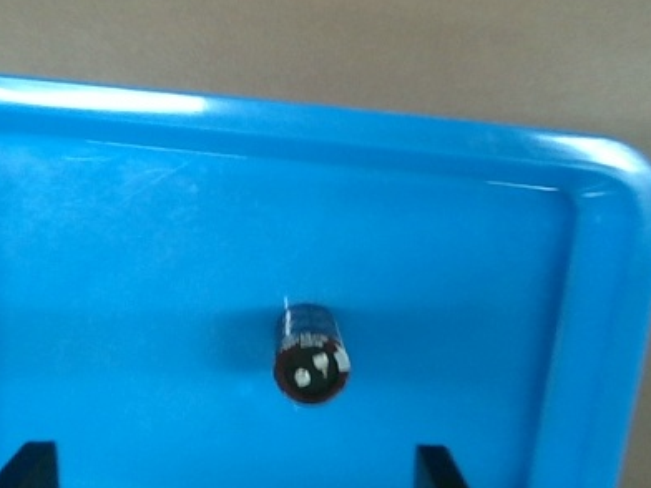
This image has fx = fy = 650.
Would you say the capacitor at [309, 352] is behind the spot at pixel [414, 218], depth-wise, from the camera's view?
no
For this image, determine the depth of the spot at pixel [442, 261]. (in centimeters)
About 29.9 centimeters.
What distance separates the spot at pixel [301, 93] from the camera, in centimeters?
28.2 centimeters or so.
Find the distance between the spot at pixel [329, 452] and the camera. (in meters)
Estimated at 0.312 meters.
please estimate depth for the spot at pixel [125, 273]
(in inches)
11.3 inches.
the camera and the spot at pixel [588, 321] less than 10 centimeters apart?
no
